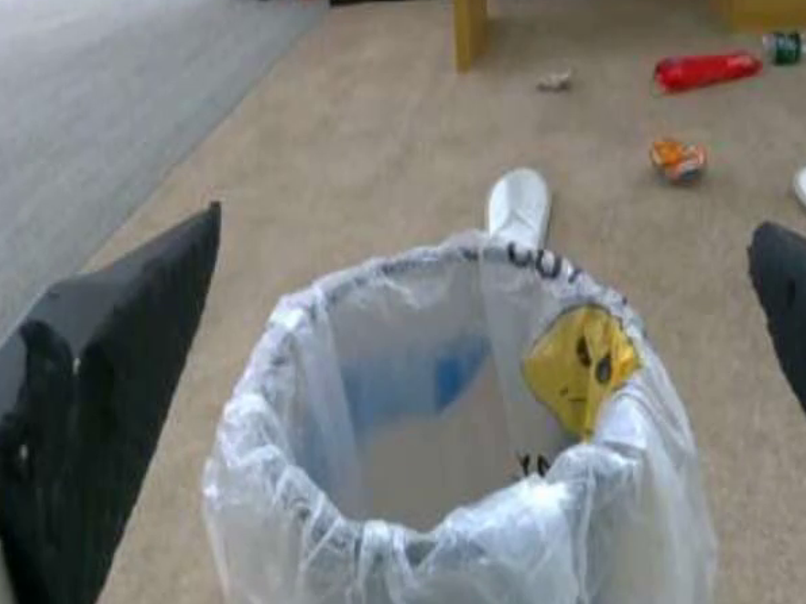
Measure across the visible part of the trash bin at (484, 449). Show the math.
Actual size ≈ 25.8 cm
Edges: (214, 449), (695, 449)
Apparent size = 695 - 214 = 481 px
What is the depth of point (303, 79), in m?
1.72
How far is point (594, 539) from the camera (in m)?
0.32
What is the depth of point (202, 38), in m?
2.15
